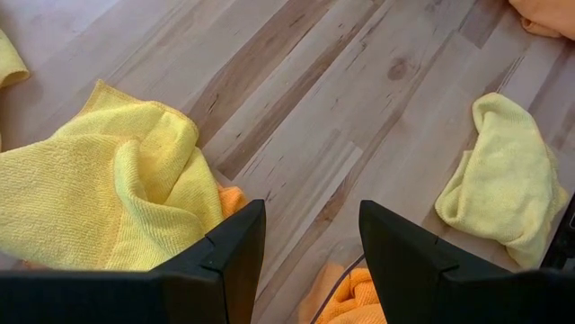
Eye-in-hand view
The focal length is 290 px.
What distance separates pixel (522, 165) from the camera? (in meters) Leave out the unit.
0.304
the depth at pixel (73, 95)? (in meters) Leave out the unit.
0.288
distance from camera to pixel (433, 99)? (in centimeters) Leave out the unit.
34.2
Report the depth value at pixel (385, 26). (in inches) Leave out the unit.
13.9
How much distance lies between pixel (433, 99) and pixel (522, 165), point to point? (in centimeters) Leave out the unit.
11.5
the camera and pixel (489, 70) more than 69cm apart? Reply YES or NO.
NO
